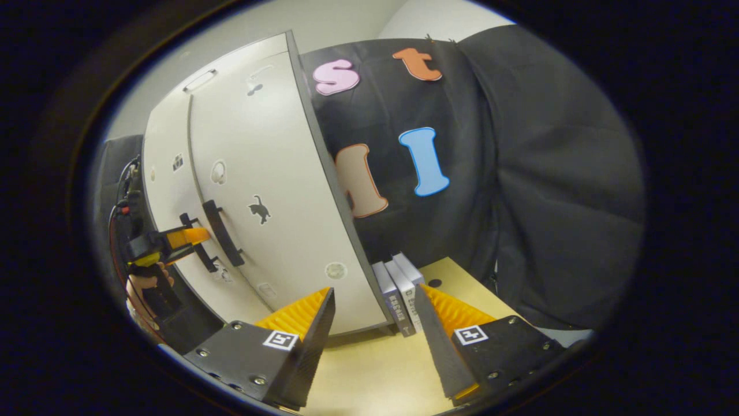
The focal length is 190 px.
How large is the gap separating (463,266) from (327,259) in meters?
0.711

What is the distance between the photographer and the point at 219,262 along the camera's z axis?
0.917 feet

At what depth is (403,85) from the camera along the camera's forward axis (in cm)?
56.5

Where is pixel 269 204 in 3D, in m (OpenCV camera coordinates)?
(-0.175, -0.016, 0.288)

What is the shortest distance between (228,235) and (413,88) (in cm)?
80.0

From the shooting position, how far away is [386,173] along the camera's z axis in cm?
66.2

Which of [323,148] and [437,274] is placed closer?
[323,148]

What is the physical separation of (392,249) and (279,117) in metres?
0.658

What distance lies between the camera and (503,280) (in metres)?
0.685

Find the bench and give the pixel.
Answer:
(375, 370)

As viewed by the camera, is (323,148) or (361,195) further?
(361,195)

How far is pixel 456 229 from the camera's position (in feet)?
2.305

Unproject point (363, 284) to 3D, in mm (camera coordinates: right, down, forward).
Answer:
(-15, 172, 364)

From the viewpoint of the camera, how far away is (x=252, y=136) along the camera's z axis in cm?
25.4

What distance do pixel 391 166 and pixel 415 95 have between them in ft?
1.153

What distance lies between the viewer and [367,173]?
657mm

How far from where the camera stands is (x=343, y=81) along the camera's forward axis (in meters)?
0.570

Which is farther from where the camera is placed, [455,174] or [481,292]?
[455,174]
